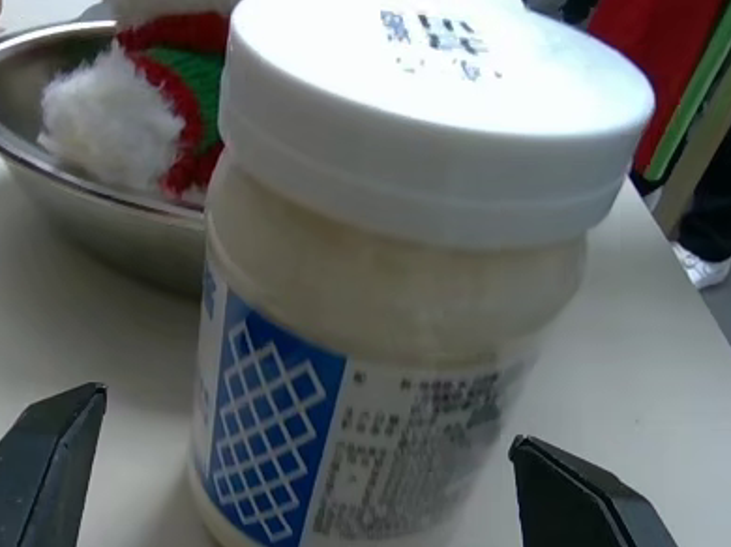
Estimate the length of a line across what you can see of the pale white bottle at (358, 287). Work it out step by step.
Real size: about 5.2 cm
Edges: (207, 266), (556, 315)
Size in pixels = sqrt((556 - 207)^2 + (315 - 266)^2) = 352 px
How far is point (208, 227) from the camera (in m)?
0.116
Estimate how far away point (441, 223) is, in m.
0.090
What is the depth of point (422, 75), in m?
0.092
